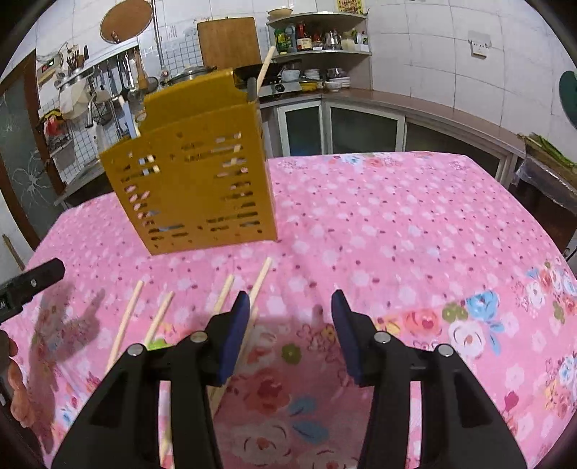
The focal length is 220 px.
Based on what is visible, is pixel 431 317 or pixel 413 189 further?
pixel 413 189

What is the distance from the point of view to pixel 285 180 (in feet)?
0.994

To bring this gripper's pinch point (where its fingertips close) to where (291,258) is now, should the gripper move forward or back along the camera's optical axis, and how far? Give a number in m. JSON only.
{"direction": "forward", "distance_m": 0.067}

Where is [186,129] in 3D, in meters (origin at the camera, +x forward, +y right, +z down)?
(0.141, -0.078, -0.082)

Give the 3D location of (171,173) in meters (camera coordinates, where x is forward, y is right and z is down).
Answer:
(0.164, -0.099, -0.053)

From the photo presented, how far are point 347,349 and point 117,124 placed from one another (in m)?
1.519

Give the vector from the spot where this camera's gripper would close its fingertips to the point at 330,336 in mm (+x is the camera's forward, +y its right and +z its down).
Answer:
(11, 27, 31)

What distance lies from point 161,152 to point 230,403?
19.1cm

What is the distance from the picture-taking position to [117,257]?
0.722 ft

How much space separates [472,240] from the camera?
0.183 metres

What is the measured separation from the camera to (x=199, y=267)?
0.199 metres

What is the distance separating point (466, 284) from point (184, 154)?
265 millimetres

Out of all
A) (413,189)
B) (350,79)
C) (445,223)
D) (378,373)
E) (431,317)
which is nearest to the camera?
(378,373)

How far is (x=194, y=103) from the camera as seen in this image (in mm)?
188

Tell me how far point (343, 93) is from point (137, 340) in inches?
55.71

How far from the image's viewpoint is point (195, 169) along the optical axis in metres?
0.164

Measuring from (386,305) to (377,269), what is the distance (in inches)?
1.37

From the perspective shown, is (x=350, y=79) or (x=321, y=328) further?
(x=350, y=79)

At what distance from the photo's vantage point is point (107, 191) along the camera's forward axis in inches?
30.93

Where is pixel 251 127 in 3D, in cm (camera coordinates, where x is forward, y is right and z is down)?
(14.9, -2.8, -8.1)

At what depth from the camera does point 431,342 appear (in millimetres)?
121

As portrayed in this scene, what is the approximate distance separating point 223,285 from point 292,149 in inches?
46.48

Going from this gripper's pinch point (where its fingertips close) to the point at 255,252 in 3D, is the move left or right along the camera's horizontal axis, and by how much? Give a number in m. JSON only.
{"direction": "left", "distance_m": 0.033}

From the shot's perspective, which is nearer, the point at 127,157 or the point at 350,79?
the point at 127,157

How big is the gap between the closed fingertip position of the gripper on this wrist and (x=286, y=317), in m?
0.034

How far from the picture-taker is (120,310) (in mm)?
164

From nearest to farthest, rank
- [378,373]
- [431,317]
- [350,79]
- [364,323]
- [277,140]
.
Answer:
[378,373] < [364,323] < [431,317] < [277,140] < [350,79]
